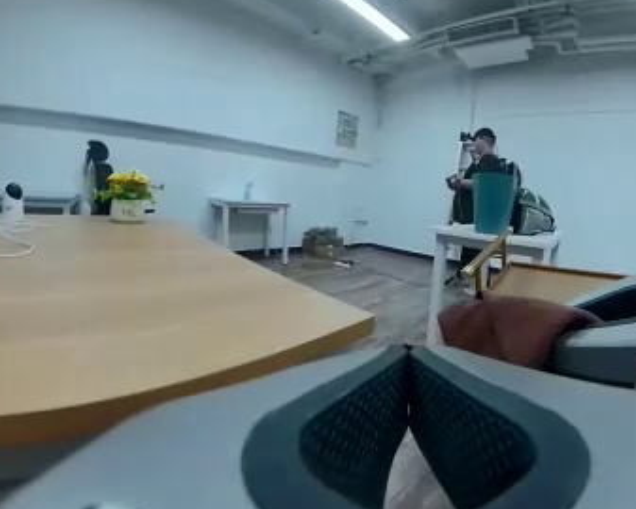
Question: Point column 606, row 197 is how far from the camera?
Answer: 199.1cm

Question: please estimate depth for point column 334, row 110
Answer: 395.2cm

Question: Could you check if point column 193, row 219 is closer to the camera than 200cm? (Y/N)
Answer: N

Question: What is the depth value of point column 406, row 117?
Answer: 396.6cm

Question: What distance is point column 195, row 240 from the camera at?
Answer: 74.7cm

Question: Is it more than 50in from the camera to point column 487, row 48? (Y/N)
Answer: Y

